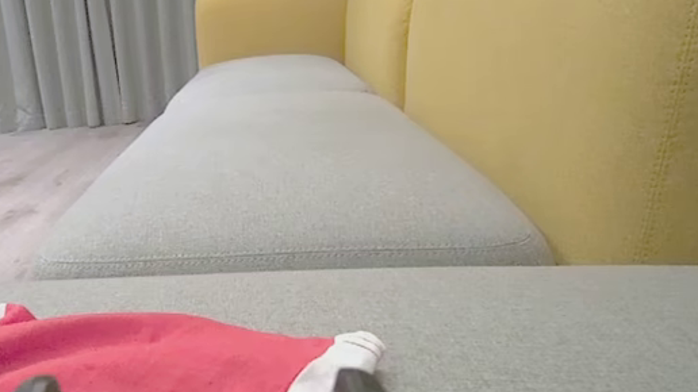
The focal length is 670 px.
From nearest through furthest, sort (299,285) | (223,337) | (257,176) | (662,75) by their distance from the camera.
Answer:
(223,337), (299,285), (662,75), (257,176)

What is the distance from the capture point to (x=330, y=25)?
9.536 feet

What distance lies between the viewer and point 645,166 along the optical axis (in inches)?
26.45

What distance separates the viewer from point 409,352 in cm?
36.6

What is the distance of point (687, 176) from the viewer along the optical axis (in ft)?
2.141

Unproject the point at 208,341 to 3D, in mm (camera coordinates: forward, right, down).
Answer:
(299, -63, 65)

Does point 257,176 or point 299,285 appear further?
point 257,176

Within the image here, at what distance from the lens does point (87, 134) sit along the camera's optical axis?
3.478m

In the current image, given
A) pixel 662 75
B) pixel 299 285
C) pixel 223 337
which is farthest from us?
pixel 662 75

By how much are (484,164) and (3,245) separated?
1.356 m

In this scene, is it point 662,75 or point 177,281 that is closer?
point 177,281

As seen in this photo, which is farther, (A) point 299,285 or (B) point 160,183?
(B) point 160,183

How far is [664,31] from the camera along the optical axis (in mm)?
656

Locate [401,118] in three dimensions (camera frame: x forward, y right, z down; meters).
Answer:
(1.326, 0.086, -0.135)

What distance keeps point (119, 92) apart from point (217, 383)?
372.1cm

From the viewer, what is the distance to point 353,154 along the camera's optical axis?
963mm

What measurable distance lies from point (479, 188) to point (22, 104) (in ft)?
11.405

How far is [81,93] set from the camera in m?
3.697

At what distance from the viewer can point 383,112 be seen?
4.502ft

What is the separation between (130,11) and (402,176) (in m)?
3.200

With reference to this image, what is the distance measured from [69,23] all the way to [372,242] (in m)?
3.436

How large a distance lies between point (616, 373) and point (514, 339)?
5.2cm

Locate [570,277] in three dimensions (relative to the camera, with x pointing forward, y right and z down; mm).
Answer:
(500, 148, 58)
